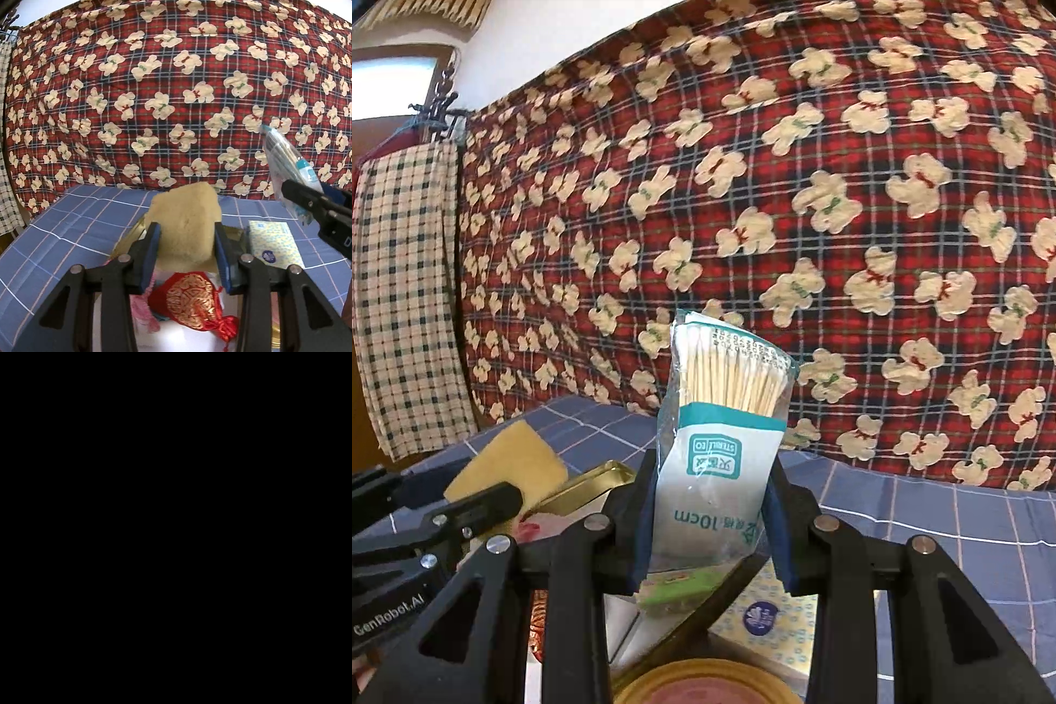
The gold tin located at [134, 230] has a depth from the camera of 0.281 m.
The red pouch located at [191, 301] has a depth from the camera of 0.139 m.
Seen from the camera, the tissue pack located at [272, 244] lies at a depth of 0.229 m.
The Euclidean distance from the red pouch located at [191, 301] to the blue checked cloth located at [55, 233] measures 0.336 m.
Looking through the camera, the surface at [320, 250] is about 0.250 m away.
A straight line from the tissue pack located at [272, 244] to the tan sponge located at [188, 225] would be 0.214 m long.
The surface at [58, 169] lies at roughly 0.547 m from the camera.
